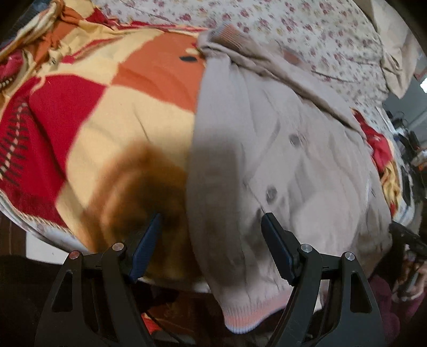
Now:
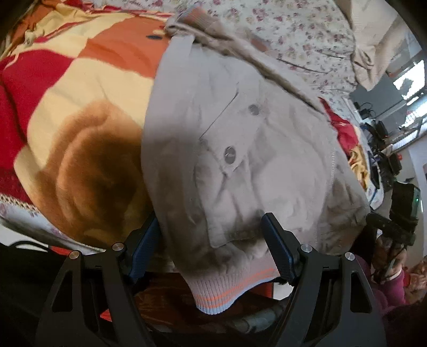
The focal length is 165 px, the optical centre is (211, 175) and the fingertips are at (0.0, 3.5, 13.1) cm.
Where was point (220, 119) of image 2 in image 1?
[262, 155]
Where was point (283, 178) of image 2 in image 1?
[319, 215]
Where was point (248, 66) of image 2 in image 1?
[285, 87]
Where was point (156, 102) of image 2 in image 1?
[199, 141]
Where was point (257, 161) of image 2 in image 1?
[296, 198]
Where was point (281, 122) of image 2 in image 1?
[320, 152]
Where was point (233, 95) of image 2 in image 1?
[275, 125]
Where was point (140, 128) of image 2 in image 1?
[184, 171]
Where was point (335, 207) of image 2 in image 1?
[366, 234]
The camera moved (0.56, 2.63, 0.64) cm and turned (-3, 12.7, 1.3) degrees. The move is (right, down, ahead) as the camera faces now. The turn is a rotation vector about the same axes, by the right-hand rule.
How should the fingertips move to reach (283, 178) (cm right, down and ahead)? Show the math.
Match in image 1: (319, 215)
Lens distortion: too large to triangulate
Estimated depth ≈ 15.0 cm
Right of the camera ≈ 7.0 cm
Down from the camera ≈ 0.3 cm
Offset = (right, down, depth) - fingertips = (7.0, 0.3, 15.0) - (0.0, 3.5, 13.1) = (7.0, -3.2, 1.9) cm
If I closed now, would that point be between the fingertips? no
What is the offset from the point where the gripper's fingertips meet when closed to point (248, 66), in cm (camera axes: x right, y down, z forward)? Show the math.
Match in image 1: (285, 87)
Lens distortion: too large to triangulate
Estimated depth ≈ 20.9 cm
Right of the camera ≈ 5.6 cm
Down from the camera ≈ -16.9 cm
Offset = (right, down, depth) - fingertips = (5.6, -16.9, 20.9) - (0.0, 3.5, 13.1) = (5.6, -20.4, 7.8) cm
If I closed now, would that point be between the fingertips? no
